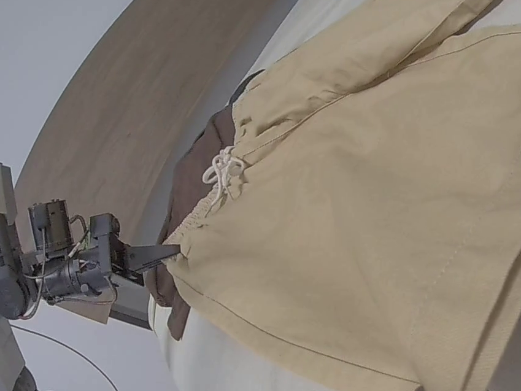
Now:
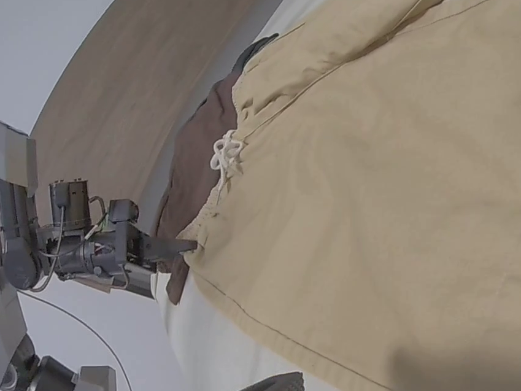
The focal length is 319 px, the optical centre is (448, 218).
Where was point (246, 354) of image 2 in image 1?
[259, 387]
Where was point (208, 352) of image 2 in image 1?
[217, 385]
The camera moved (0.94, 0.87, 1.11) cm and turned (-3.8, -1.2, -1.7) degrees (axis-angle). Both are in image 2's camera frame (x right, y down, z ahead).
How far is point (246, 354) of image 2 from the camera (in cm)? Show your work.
In image 1: (259, 387)
Lens distortion: too large to triangulate
Depth by eye ≈ 21.3 cm
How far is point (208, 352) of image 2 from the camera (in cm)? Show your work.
In image 1: (217, 385)
Lens distortion: too large to triangulate
Depth by eye ≈ 26.2 cm
